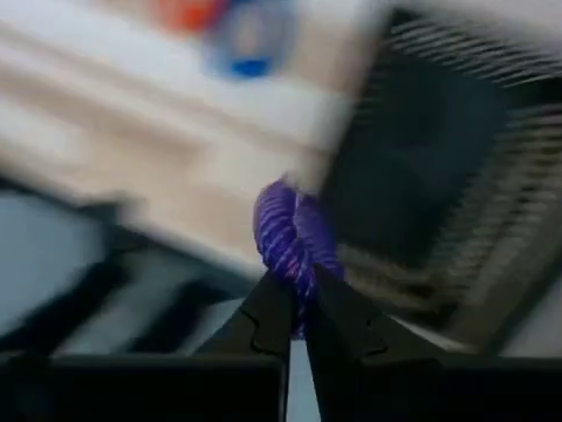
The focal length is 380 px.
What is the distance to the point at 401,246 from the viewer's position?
24.3cm

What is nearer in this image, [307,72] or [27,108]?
[307,72]

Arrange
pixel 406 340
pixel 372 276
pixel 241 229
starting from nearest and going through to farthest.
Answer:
pixel 406 340
pixel 372 276
pixel 241 229

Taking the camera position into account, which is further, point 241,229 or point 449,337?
point 241,229

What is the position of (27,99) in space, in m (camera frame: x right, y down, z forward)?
(-0.195, -0.086, 0.280)

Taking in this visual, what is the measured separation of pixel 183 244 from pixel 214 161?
0.075 metres

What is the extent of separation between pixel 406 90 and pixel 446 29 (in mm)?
36

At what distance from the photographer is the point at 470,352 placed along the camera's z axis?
239mm

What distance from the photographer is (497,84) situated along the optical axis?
21.3 cm

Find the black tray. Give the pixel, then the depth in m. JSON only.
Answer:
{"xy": [460, 192], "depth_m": 0.230}

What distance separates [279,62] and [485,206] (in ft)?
0.495

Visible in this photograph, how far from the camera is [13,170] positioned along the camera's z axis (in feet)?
1.005

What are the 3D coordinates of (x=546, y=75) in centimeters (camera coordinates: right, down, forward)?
(14.0, -7.2, 20.8)

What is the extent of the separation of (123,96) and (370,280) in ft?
0.691

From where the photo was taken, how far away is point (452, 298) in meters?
0.242

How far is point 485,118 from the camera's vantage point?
0.713 feet

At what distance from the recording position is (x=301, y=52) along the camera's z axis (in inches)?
9.08

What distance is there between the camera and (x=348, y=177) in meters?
0.247
